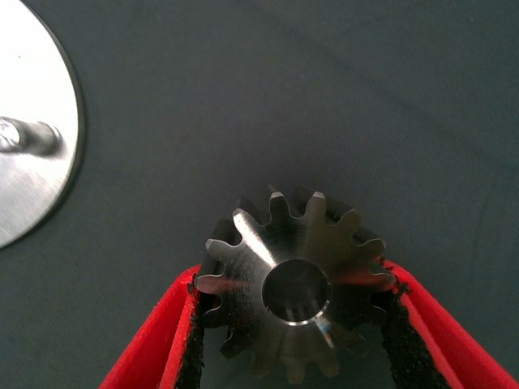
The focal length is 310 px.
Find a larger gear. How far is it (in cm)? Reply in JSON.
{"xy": [297, 288], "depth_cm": 7.6}
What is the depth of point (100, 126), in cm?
14.5
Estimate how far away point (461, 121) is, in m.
0.160
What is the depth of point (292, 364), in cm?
7.7
